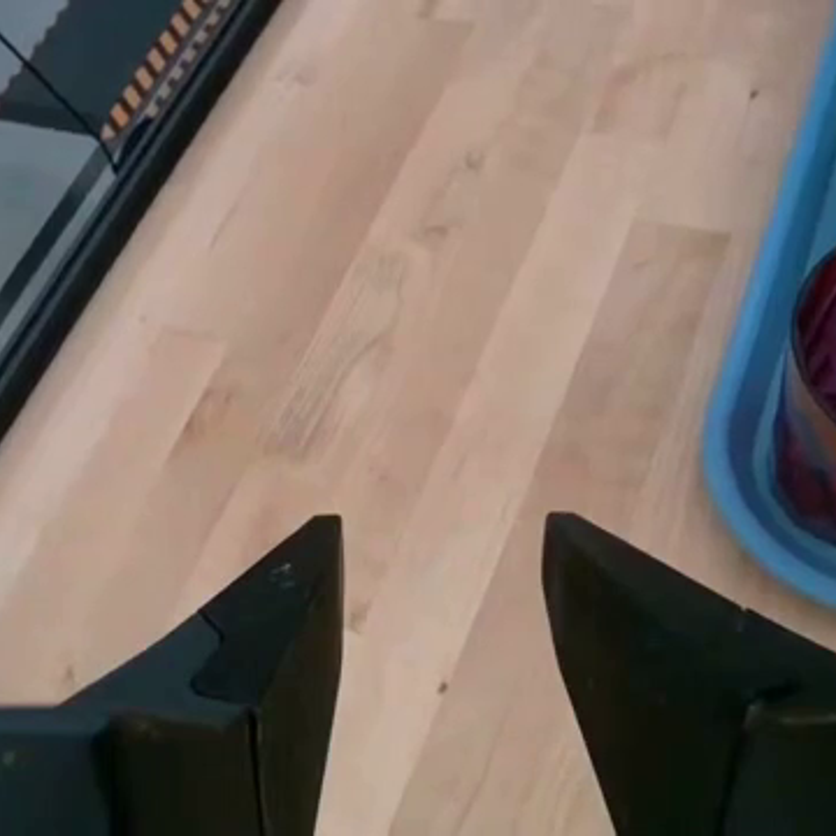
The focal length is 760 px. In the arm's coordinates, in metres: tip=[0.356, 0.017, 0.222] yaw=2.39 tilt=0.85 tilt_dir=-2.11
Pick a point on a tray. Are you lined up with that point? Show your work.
Tray: pixel (753, 458)
Spot straight below the gripper: (534, 724)
Error right in the picture ~ 0.105 m
Error up in the picture ~ 0.103 m
Picture right, in the arm's axes = (cos(yaw), sin(yaw)) = (cos(2.39), sin(2.39)) = (-0.731, 0.683)
Picture up, in the arm's axes = (-sin(yaw), cos(yaw)) = (-0.683, -0.731)
Move = error right * picture right + error up * picture up = 0.105 * (-0.731, 0.683) + 0.103 * (-0.683, -0.731) = (-0.147, -0.004) m
New position = tip + move = (0.356, 0.017) + (-0.147, -0.004) = (0.209, 0.013) m
Length of the move = sqrt((-0.147)**2 + (-0.004)**2) = 0.147 m
Lined up (within 0.02 m)? 0.147 >= 0.02, so no
